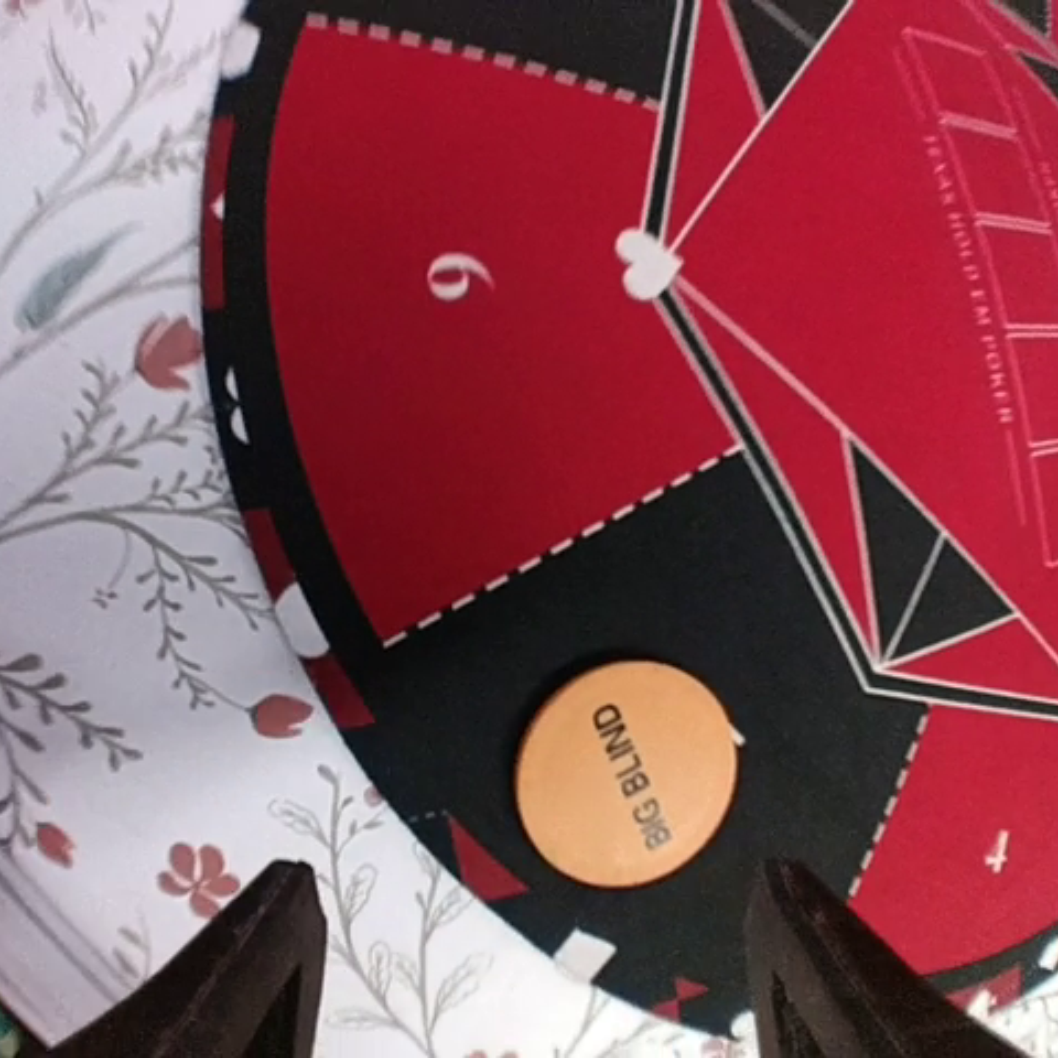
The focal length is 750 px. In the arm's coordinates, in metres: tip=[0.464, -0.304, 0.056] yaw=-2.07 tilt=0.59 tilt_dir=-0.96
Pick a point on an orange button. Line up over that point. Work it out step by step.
Orange button: at (624, 770)
Where the gripper would land: (465, 800)
Gap right in the picture ≈ 0.032 m
Gap up in the picture ≈ 0.005 m
Picture right, in the arm's axes = (cos(yaw), sin(yaw)) = (cos(-2.07), sin(-2.07)) = (-0.479, -0.878)
Picture up, in the arm's axes = (-sin(yaw), cos(yaw)) = (0.878, -0.479)
Move = gap right × picture right + gap up × picture up = 0.032 × (-0.479, -0.878) + 0.005 × (0.878, -0.479) = (-0.011, -0.030) m
New position = tip + move = (0.464, -0.304) + (-0.011, -0.030) = (0.453, -0.334) m
Length of the move = √((-0.011)² + (-0.030)²) = 0.032 m
Lined up to begin with (within 0.02 m)? 0.032 ≥ 0.02, so no
